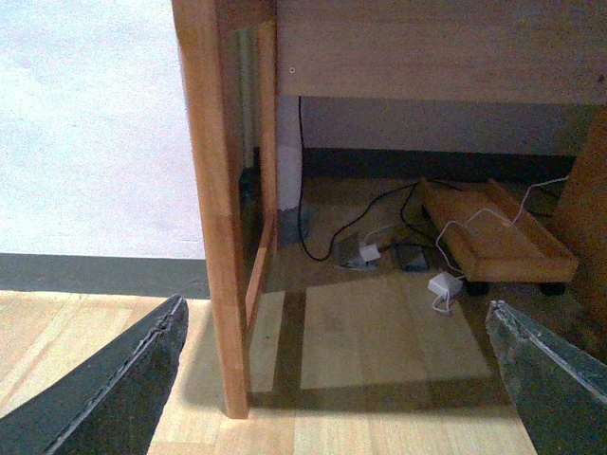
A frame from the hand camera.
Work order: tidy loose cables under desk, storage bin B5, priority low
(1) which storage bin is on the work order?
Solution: bin B5
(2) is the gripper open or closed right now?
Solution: open
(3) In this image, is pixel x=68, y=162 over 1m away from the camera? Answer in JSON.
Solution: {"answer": false}
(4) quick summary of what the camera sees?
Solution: A view under a wooden desk or table with cables, small white plug-like items and a brown wooden tray-like object on a pale wood floor, with dark gripper fingers at both sides.
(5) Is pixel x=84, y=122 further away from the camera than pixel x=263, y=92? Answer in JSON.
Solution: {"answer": false}
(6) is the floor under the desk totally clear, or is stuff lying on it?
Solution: There is stuff lying on it, including cables and a few small items.
